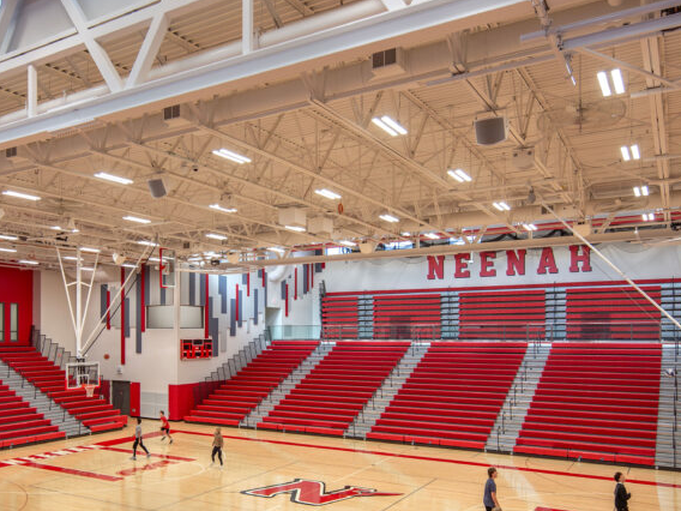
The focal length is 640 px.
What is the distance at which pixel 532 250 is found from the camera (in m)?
31.5

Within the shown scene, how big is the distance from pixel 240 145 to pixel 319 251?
1870cm

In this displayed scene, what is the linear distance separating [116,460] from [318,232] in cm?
927

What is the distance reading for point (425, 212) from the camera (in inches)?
778

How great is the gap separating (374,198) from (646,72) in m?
10.3

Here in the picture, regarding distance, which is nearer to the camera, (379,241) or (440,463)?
(440,463)

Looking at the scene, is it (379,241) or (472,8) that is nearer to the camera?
(472,8)

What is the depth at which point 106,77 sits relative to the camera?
755 cm

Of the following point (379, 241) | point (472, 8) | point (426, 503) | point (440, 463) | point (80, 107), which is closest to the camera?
point (472, 8)

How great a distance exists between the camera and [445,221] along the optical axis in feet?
62.9

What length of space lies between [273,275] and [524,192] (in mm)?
18568

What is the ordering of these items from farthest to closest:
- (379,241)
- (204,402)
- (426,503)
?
(204,402), (379,241), (426,503)

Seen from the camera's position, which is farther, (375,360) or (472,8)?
(375,360)

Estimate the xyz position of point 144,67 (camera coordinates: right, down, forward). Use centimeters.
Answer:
(-225, -213, 727)

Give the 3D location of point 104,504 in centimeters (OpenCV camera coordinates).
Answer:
(-519, 550, 1335)

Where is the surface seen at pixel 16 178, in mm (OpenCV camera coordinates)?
(-8001, -1915, 15174)

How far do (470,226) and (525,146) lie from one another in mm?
6801

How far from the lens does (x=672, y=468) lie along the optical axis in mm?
18980

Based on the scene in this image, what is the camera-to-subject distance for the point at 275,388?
94.3 ft

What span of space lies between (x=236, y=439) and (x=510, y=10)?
20229mm

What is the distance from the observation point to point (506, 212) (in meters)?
18.2

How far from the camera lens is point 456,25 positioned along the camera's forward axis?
5884 mm

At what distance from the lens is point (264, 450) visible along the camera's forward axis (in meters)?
20.9
